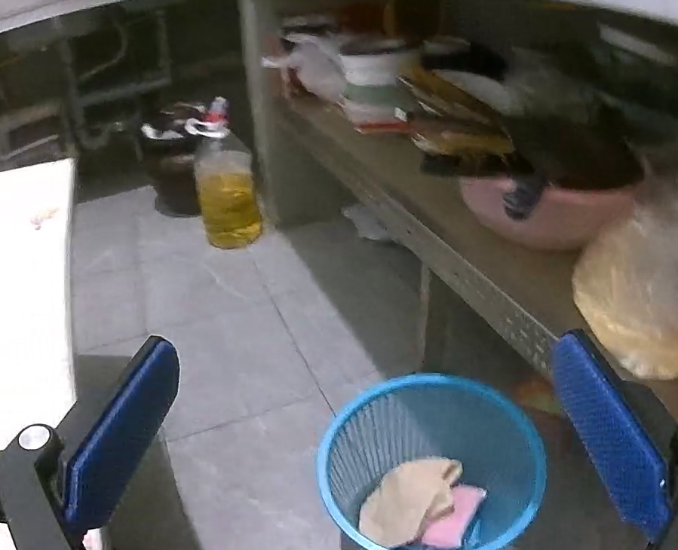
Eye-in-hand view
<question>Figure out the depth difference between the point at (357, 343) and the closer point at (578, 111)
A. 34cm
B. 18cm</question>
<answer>A.</answer>
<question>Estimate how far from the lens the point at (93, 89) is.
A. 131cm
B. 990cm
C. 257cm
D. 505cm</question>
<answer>A.</answer>
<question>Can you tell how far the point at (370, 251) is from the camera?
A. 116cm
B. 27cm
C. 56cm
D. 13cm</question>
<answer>A.</answer>
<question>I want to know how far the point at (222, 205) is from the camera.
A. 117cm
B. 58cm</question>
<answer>A.</answer>
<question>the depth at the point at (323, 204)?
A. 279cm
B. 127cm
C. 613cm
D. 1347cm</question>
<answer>B.</answer>
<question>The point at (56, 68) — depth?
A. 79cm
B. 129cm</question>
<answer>B.</answer>
